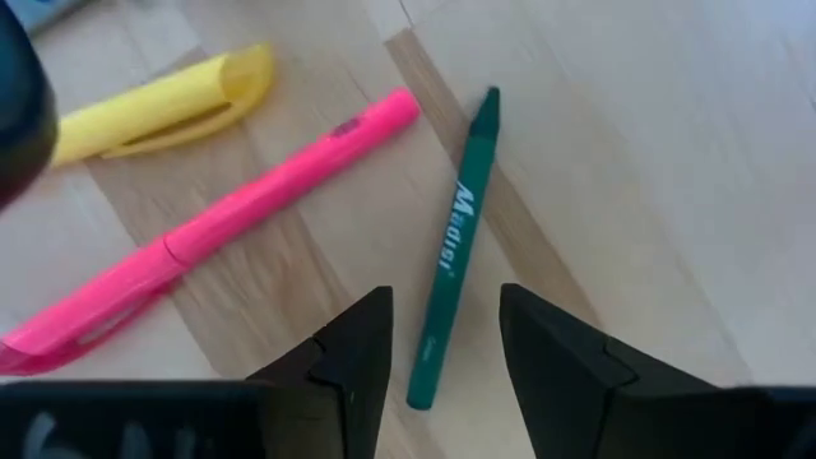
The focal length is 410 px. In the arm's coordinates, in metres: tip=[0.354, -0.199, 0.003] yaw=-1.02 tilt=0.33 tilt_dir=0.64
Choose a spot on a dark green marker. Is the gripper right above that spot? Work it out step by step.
Dark green marker: at (453, 262)
Where the gripper would land: (448, 303)
Error right in the picture ≈ 0.001 m
Error up in the picture ≈ 0.012 m
Picture right, in the arm's axes = (cos(yaw), sin(yaw)) = (cos(-1.02), sin(-1.02)) = (0.523, -0.852)
Picture up, in the arm's axes = (-sin(yaw), cos(yaw)) = (0.852, 0.523)
Move = error right × picture right + error up × picture up = 0.001 × (0.523, -0.852) + 0.012 × (0.852, 0.523) = (0.011, 0.005) m
Goal = tip + move = (0.354, -0.199) + (0.011, 0.005) = (0.365, -0.194) m
Distance to move = √(0.011² + 0.005²) = 0.012 m
Lined up (within 0.02 m)? 0.012 < 0.02, so yes
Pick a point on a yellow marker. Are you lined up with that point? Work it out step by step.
Yellow marker: at (153, 109)
Where the gripper would land: (448, 303)
Error right in the picture ≈ -0.076 m
Error up in the picture ≈ 0.052 m
Picture right, in the arm's axes = (cos(yaw), sin(yaw)) = (cos(-1.02), sin(-1.02)) = (0.523, -0.852)
Picture up, in the arm's axes = (-sin(yaw), cos(yaw)) = (0.852, 0.523)
Move = error right × picture right + error up × picture up = -0.076 × (0.523, -0.852) + 0.052 × (0.852, 0.523) = (0.005, 0.092) m
Goal = tip + move = (0.354, -0.199) + (0.005, 0.092) = (0.359, -0.107) m
Distance to move = √(0.005² + 0.092²) = 0.092 m
Lined up (within 0.02 m)? 0.092 ≥ 0.02, so no
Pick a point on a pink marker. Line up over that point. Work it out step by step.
Pink marker: at (204, 230)
Where the gripper would land: (448, 303)
Error right in the picture ≈ -0.065 m
Error up in the picture ≈ 0.020 m
Picture right, in the arm's axes = (cos(yaw), sin(yaw)) = (cos(-1.02), sin(-1.02)) = (0.523, -0.852)
Picture up, in the arm's axes = (-sin(yaw), cos(yaw)) = (0.852, 0.523)
Move = error right × picture right + error up × picture up = -0.065 × (0.523, -0.852) + 0.020 × (0.852, 0.523) = (-0.017, 0.066) m
Goal = tip + move = (0.354, -0.199) + (-0.017, 0.066) = (0.337, -0.133) m
Distance to move = √((-0.017)² + 0.066²) = 0.068 m
Already lined up (within 0.02 m)? 0.068 ≥ 0.02, so no
